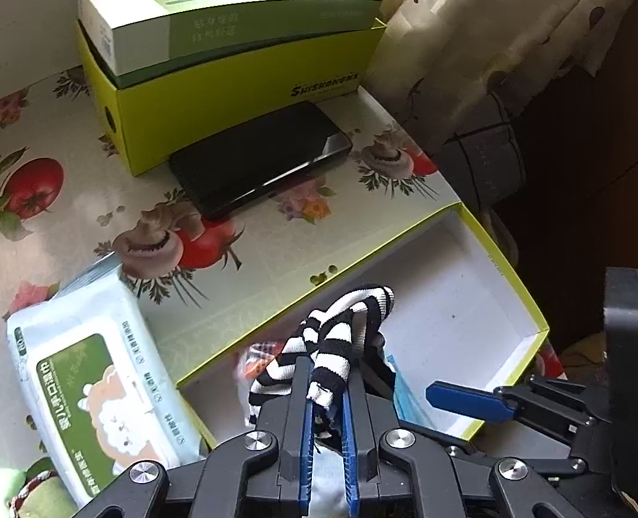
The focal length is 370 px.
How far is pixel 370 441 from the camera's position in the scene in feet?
0.247

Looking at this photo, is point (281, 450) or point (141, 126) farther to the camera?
point (141, 126)

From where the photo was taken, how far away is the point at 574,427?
14.3cm

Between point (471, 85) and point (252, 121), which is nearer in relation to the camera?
point (252, 121)

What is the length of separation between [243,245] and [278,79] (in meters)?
0.155

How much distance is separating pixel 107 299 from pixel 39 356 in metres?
0.054

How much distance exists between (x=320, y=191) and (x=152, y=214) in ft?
0.483

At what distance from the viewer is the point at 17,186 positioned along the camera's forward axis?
24.6cm

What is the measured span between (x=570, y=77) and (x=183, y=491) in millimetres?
987

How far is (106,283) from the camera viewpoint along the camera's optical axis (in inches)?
7.34

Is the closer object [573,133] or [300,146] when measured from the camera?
[300,146]

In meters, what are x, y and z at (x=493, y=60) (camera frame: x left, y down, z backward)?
(-0.222, -0.257, -0.379)

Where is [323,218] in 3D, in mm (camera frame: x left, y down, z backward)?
(-4, -34, -311)

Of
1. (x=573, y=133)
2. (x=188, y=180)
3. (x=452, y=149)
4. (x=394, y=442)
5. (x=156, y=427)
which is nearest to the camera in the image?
(x=394, y=442)

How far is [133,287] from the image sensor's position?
9.63 inches

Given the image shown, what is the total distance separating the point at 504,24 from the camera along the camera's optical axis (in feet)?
1.103

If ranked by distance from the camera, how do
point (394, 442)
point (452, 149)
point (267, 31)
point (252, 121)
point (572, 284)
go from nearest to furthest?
point (394, 442) → point (267, 31) → point (252, 121) → point (452, 149) → point (572, 284)

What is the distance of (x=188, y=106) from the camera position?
25.8 centimetres

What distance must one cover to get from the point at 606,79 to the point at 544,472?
89.0cm

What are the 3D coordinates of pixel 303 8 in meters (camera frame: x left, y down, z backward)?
(0.013, -0.198, -0.238)

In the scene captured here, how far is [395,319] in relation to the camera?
0.284 m

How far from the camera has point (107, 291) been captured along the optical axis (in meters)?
0.183

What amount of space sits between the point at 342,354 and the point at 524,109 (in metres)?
0.924
